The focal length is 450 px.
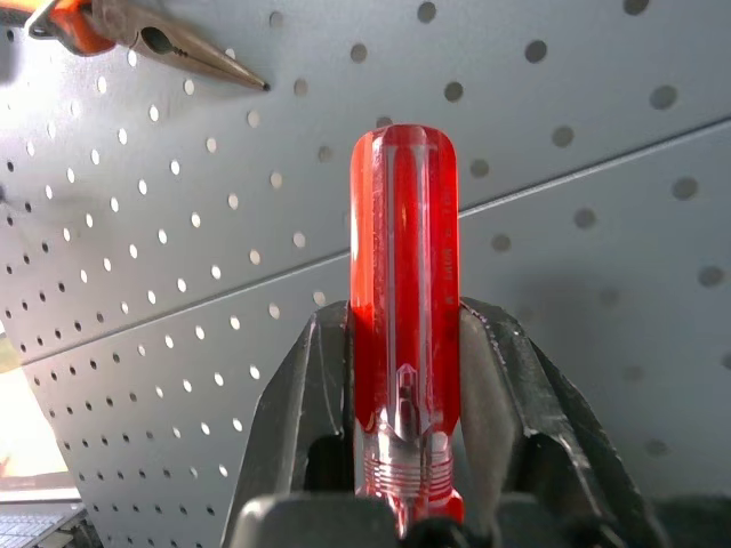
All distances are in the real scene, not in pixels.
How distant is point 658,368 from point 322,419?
112mm

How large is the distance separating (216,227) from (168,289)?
1.94 inches

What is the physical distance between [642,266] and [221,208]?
155 mm

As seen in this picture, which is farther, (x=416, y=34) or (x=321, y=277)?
(x=321, y=277)

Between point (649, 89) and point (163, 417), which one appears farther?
point (163, 417)

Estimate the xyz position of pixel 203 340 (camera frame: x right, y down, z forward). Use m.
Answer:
(-0.078, 0.031, 0.217)

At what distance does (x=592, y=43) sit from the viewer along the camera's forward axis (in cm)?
11.7

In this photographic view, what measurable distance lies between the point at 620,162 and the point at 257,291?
0.141 meters

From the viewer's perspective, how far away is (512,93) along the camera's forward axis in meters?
0.129

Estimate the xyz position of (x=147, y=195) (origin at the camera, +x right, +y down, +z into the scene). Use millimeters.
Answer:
(-102, -37, 209)

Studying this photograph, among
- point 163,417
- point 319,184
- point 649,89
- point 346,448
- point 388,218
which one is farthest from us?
point 163,417

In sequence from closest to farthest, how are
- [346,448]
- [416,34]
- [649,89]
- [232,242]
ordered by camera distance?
[346,448] → [649,89] → [416,34] → [232,242]

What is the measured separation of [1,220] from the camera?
280 millimetres

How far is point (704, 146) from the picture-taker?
112mm

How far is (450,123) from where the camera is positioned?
139 mm

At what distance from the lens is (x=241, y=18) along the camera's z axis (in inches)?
6.40

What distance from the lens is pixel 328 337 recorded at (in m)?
0.085

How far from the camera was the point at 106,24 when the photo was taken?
0.158 meters

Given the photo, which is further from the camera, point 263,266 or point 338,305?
point 263,266

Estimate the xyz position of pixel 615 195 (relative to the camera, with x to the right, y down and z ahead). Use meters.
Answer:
(0.069, -0.022, 0.124)

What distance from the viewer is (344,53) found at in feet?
0.487

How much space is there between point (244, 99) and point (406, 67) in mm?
66

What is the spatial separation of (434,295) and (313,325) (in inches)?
0.99
